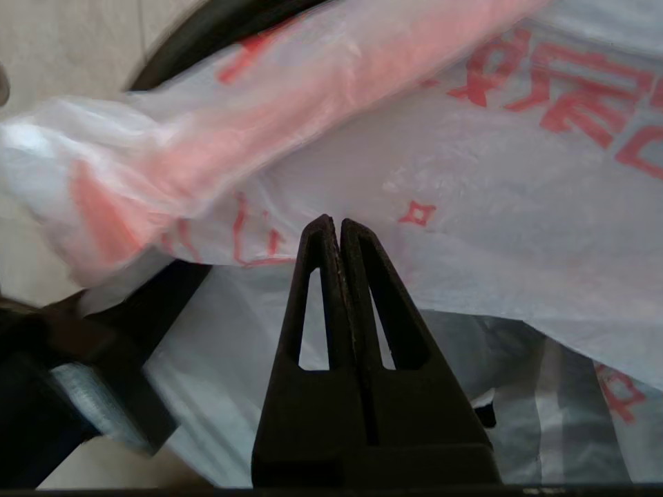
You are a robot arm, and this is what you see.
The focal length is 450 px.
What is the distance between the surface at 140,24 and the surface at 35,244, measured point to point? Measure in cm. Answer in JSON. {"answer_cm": 34.1}
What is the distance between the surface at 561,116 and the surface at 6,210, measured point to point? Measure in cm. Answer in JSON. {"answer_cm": 65.9}
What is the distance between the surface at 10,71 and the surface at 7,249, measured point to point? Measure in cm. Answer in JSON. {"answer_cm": 25.0}
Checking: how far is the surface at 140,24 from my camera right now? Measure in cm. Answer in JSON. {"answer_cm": 41.7}
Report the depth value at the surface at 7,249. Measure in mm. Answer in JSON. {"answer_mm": 592}
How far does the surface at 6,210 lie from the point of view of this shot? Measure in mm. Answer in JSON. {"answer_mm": 565}
